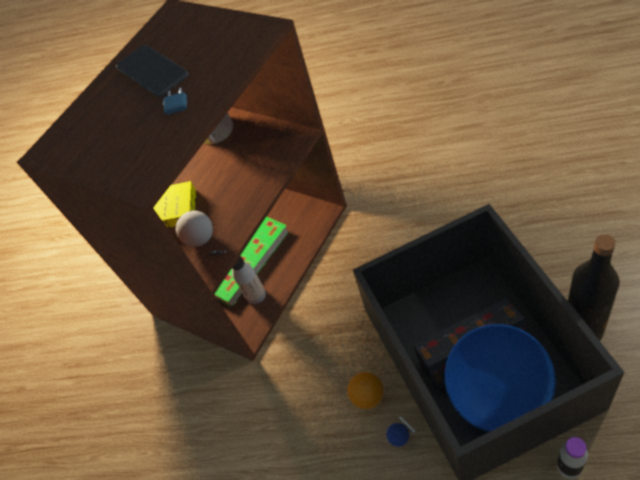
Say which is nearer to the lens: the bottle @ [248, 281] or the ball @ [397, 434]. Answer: the ball
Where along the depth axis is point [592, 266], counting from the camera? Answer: about 106 cm
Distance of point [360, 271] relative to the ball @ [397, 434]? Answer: about 31 cm
